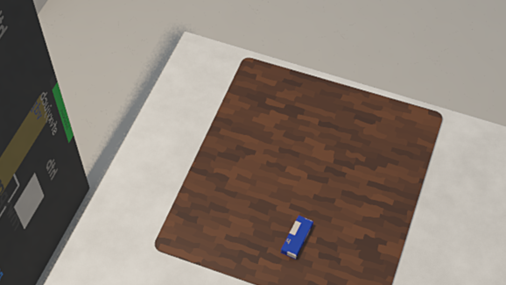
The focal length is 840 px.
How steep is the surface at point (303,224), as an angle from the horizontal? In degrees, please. Roughly 0°.
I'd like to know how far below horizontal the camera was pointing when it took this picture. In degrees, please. Roughly 56°.
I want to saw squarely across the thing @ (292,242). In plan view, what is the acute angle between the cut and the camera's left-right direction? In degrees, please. Roughly 25°.
